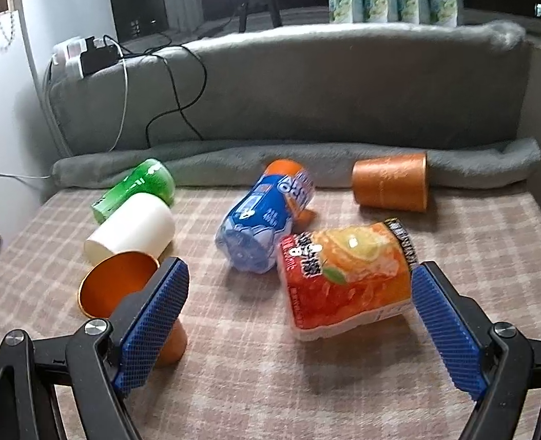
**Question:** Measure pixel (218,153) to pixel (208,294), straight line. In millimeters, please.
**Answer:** 218 mm.

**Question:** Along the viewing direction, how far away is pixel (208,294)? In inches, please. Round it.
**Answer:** 12 in.

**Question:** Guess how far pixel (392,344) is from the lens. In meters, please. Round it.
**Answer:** 0.23 m.

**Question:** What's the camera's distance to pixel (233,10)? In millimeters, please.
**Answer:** 1028 mm.

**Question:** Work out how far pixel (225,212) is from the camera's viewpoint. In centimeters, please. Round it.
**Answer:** 41 cm.

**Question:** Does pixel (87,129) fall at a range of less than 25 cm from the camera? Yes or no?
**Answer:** No.

